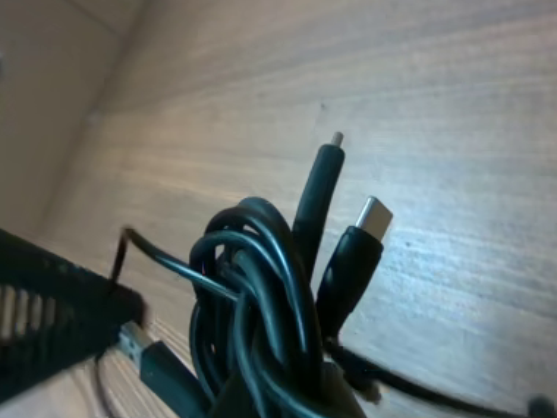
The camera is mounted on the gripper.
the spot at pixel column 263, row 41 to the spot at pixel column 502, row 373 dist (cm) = 40.0
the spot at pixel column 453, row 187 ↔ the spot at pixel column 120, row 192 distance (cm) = 46.8
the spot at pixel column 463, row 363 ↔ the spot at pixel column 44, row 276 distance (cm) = 19.1
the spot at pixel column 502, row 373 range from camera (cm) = 21.6
